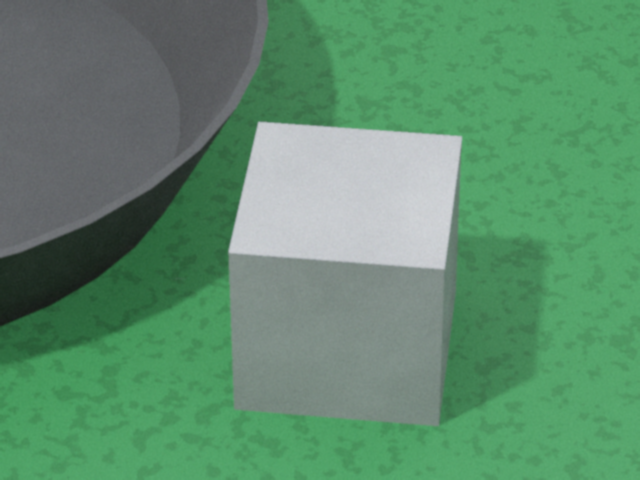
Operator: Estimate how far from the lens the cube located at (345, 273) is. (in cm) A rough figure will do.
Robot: ~66 cm
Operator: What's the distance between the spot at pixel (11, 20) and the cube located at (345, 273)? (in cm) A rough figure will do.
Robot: ~21 cm
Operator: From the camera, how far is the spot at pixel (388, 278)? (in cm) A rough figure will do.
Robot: ~66 cm
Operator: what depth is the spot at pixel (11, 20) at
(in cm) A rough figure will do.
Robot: ~83 cm
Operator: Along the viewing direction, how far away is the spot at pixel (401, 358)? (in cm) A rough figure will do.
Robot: ~68 cm
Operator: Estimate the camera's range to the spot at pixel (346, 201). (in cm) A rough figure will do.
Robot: ~68 cm
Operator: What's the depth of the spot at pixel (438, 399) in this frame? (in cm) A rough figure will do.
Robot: ~69 cm
